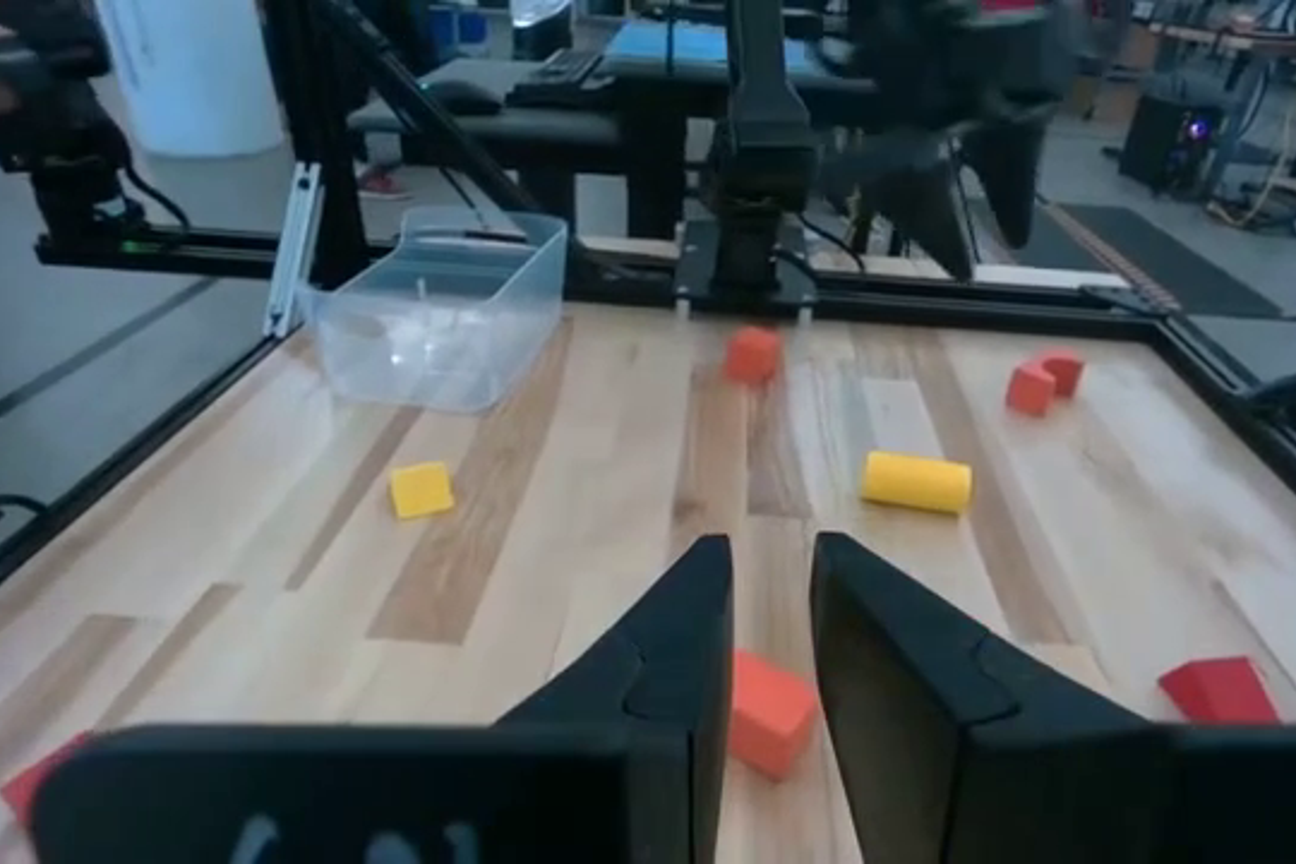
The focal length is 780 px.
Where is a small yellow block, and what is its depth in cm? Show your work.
Position in the image: (418, 481)
Edges: (391, 494), (450, 486)
Size in pixels = sqrt((450 - 391)^2 + (494 - 486)^2) = 60 px
Real size: about 3.3 cm
Depth = focal length * real size / size in pixels = 780 * 3.3 / 60 = 42.9 cm
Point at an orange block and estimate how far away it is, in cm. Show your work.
Position in the image: (771, 694)
Edges: (771, 778), (776, 668)
Size in pixels = sqrt((776 - 771)^2 + (778 - 668)^2) = 110 px
Real size: about 4.2 cm
Depth = focal length * real size / size in pixels = 780 * 4.2 / 110 = 29.8 cm
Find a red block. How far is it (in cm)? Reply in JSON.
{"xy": [1213, 687], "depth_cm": 33.8}
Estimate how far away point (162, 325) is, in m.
2.46
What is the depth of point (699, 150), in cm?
107.7
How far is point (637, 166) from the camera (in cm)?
110.0
